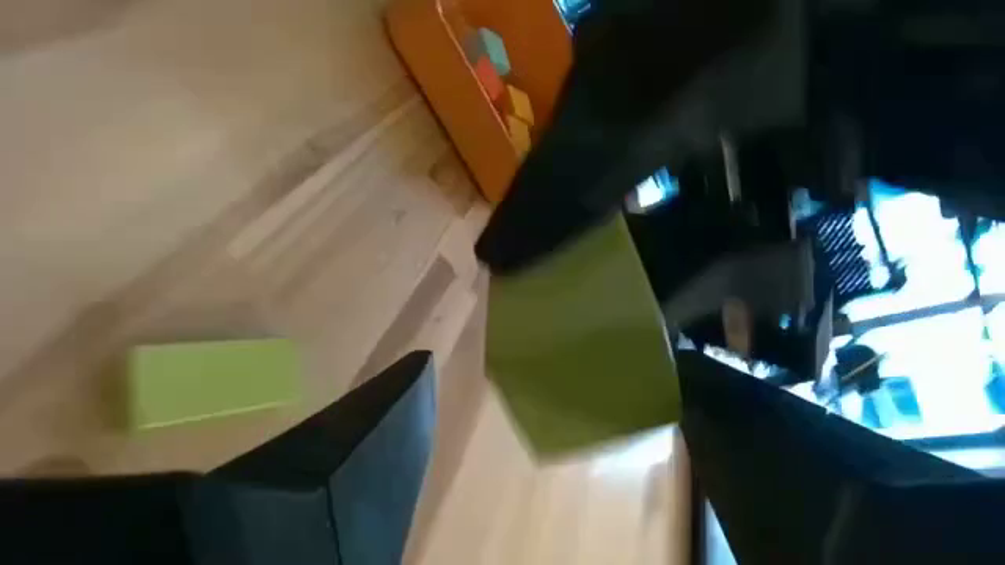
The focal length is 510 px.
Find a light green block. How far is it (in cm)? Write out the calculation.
Pixel: (204, 379)
Edges: (211, 342), (216, 416)
Apparent size = √((216 - 211)² + (416 - 342)²) = 74 px
Real size ≈ 2.9 cm
Distance = focal length × real size / apparent size = 510 × 2.9 / 74 = 20.0 cm
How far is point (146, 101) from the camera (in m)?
0.215
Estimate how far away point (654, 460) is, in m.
0.502
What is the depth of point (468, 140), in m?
0.376
